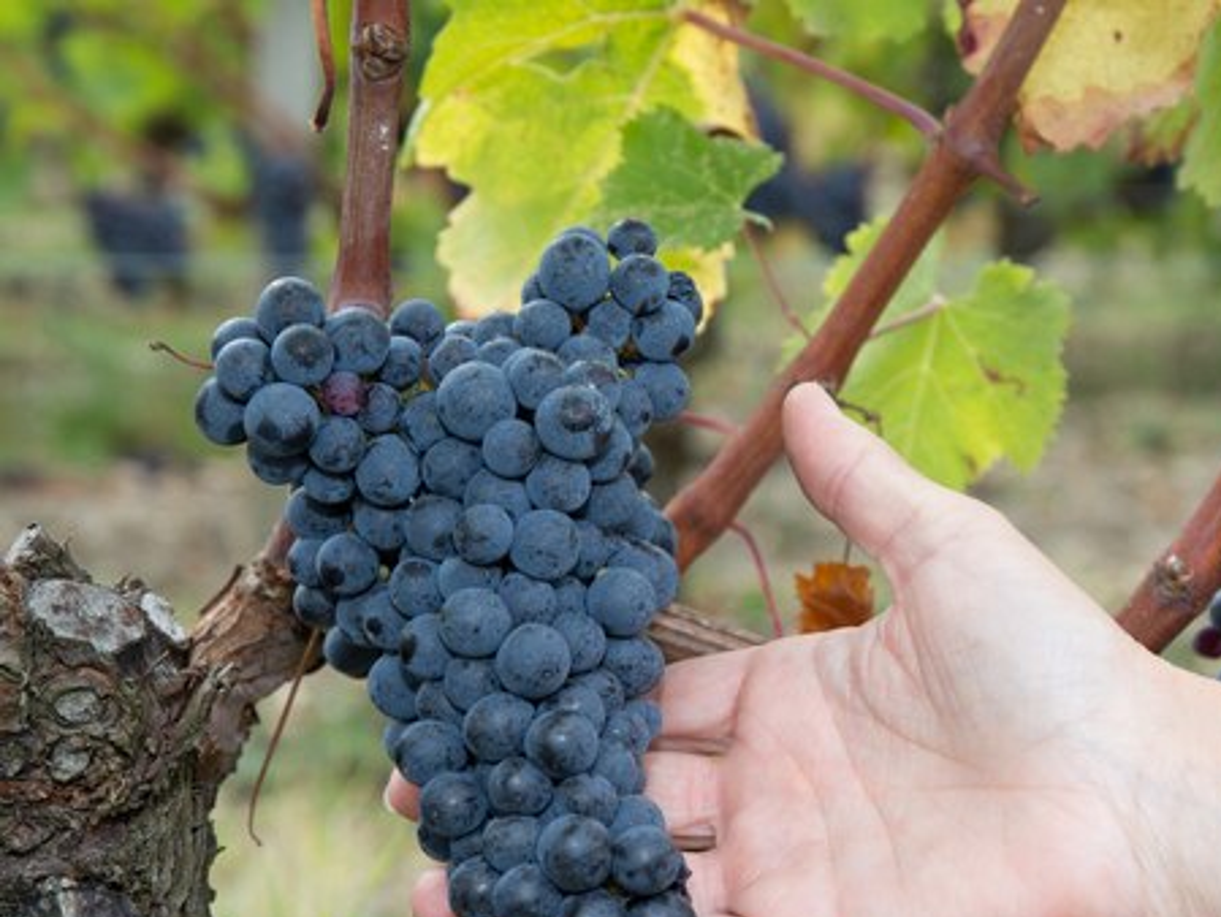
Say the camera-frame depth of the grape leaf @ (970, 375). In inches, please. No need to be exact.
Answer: 29
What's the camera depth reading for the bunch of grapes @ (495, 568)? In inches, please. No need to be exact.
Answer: 22
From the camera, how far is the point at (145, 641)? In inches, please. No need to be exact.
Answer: 23
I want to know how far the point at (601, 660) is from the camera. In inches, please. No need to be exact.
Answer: 23
